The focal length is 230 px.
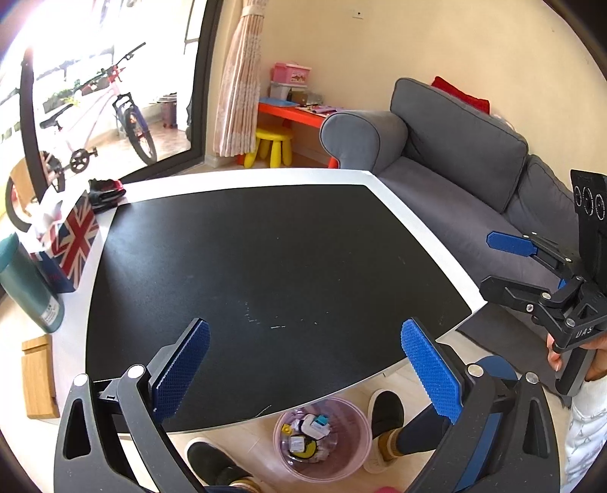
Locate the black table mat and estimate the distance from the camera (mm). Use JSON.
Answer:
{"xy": [265, 258], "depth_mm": 364}

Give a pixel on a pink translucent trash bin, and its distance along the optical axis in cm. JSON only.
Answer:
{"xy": [321, 441], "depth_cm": 50.1}

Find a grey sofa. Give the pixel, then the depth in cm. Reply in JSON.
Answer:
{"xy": [455, 159], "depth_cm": 90.7}

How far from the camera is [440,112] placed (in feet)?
2.720

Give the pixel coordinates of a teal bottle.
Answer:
[28, 284]

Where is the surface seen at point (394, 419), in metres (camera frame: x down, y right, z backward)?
(0.484, 0.263, -0.538)

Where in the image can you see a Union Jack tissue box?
(70, 243)

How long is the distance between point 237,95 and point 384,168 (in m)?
0.920

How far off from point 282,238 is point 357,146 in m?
0.492

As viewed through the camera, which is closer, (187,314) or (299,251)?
(187,314)

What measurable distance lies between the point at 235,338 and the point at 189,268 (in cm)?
13.4

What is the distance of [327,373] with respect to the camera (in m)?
0.254

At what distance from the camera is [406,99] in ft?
2.934

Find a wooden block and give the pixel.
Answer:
(36, 375)

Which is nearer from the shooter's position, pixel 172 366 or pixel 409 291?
pixel 172 366

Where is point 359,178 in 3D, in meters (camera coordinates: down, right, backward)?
(-0.239, 0.160, -0.661)

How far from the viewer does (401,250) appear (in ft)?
1.474

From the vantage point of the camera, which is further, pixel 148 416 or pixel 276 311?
pixel 276 311

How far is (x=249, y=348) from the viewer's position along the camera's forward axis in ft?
0.846

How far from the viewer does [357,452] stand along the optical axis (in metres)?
0.381

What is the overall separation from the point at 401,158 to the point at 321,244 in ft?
2.890

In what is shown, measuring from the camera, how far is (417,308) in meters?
0.350

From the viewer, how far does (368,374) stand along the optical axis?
0.259m
